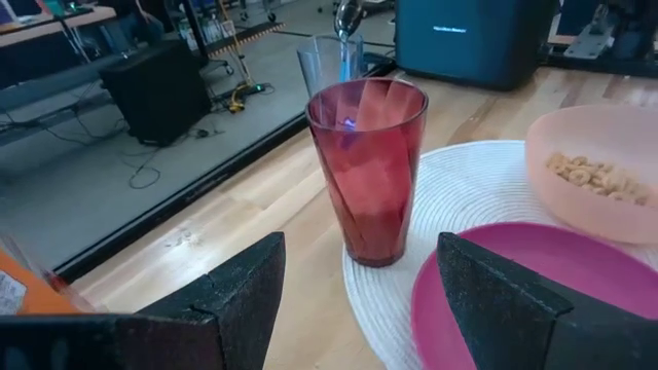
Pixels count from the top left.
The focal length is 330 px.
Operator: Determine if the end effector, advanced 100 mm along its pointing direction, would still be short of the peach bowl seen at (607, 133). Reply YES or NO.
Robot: YES
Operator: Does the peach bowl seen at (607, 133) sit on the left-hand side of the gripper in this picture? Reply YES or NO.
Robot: NO
